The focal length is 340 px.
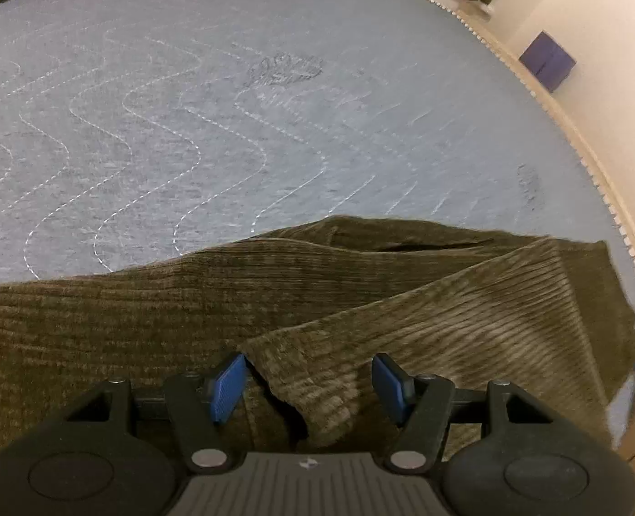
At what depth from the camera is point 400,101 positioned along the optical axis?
411mm

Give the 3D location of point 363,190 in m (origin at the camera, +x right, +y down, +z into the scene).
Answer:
(0.040, -0.059, 0.292)

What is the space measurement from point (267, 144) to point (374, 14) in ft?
1.989

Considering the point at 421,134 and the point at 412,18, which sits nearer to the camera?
the point at 421,134

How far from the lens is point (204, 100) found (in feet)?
0.909

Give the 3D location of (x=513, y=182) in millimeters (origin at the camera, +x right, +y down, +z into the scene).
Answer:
(293, -117, 438)

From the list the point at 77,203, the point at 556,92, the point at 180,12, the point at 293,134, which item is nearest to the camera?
the point at 77,203

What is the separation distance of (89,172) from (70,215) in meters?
0.039

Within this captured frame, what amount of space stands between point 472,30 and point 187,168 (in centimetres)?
141.5

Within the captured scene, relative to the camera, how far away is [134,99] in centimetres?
24.9

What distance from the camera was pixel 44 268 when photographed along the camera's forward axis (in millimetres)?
158

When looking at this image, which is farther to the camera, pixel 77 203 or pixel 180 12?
pixel 180 12

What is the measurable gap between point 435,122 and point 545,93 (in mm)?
847

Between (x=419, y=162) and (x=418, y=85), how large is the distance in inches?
8.26

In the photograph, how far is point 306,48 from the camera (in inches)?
15.75

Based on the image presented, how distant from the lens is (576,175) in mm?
656

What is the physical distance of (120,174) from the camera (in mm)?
210

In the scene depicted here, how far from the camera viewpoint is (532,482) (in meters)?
0.045

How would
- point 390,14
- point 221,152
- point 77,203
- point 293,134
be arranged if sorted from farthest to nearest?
point 390,14, point 293,134, point 221,152, point 77,203

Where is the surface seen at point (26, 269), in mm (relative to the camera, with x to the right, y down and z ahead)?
(-181, 4, 152)

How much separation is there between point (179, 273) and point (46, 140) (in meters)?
0.191

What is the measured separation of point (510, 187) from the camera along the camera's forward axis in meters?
0.425

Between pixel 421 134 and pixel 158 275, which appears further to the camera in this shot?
pixel 421 134
